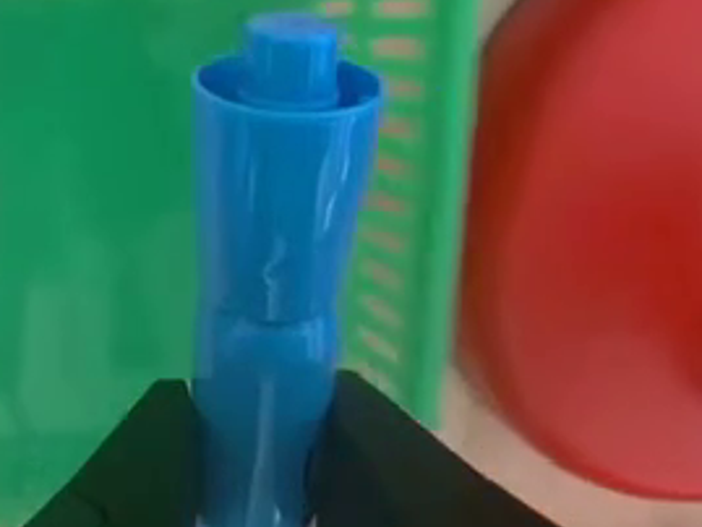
Distance of the spot at pixel column 244, row 118 relative to the blue marker at column 267, row 316 in centimeters?
2 cm.
What depth does the camera see the blue marker at column 267, row 316 at in centimeters?
9 cm.
Give me the depth of the spot at pixel column 244, row 118. Use centimeters.
8 cm.
Which is the more distant of the spot at pixel column 557, row 520 and the spot at pixel column 56, row 303?
The spot at pixel column 557, row 520.
how far away is the spot at pixel column 408, row 434 from the camera in this shot
Use centimeters.
9 cm.
In terms of distance to the camera, which is greater: the spot at pixel column 491, row 116 or the spot at pixel column 267, row 301?
The spot at pixel column 491, row 116.
Is the spot at pixel column 27, row 170 at less than 30 cm from the camera?
Yes.
